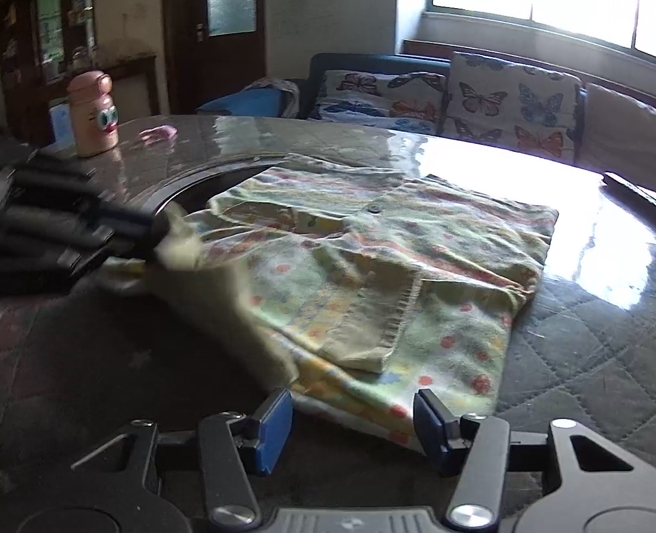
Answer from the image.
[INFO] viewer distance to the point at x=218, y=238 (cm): 31.7
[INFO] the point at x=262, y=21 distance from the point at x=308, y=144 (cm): 198.6
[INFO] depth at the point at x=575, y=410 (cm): 18.6
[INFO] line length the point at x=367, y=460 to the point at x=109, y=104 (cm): 71.8
